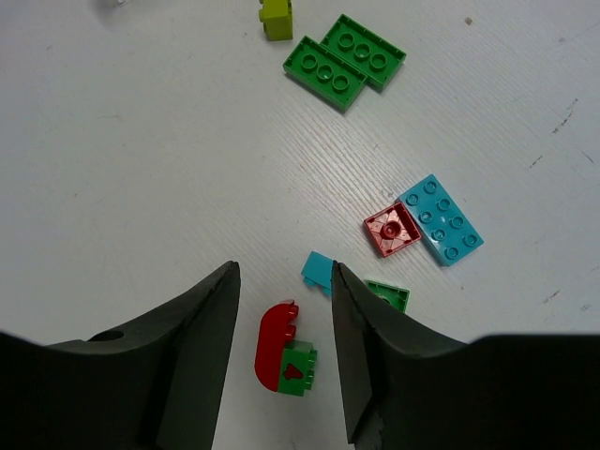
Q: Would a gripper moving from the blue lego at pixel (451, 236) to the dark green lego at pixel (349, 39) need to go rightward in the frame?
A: no
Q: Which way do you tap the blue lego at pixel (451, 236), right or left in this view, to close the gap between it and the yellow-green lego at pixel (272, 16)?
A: left
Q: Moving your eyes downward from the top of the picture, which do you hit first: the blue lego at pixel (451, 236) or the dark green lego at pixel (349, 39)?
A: the dark green lego
